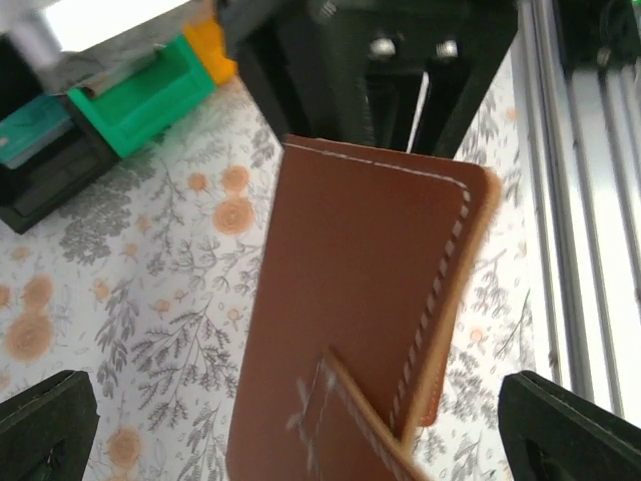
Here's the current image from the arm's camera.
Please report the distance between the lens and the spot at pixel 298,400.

around 4.0 inches

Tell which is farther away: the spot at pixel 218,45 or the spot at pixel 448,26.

the spot at pixel 218,45

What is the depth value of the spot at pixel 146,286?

around 15.4 inches

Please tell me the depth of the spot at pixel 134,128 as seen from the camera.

around 16.2 inches

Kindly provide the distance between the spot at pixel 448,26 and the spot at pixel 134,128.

around 14.7 inches

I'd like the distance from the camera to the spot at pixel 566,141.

around 16.4 inches

